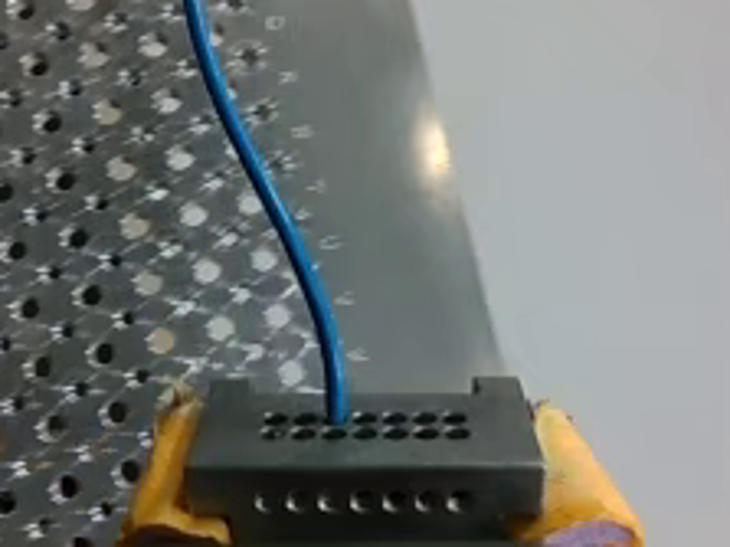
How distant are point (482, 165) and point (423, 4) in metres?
0.062

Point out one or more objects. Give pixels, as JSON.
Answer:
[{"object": "black connector", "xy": [361, 453]}]

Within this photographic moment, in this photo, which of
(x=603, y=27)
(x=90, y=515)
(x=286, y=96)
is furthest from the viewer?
(x=603, y=27)

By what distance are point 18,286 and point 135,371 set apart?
1.86 inches

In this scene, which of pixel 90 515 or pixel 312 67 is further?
pixel 312 67

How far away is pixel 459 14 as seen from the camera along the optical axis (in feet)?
1.178

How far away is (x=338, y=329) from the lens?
33.3 centimetres

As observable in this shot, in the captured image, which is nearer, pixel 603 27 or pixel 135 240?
pixel 135 240

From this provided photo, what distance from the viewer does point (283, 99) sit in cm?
34.2

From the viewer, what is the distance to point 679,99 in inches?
14.44

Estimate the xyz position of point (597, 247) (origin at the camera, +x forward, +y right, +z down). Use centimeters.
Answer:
(35.5, 8.3, -0.9)

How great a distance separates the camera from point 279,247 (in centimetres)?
33.4

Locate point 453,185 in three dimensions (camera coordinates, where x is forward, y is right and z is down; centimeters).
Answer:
(34.6, 3.1, -3.1)

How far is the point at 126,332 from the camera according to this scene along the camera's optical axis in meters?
0.323

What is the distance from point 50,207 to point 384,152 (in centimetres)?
11.4

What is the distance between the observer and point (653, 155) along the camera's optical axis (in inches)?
14.27

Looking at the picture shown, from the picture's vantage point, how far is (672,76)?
368mm

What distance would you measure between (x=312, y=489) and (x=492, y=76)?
0.271m
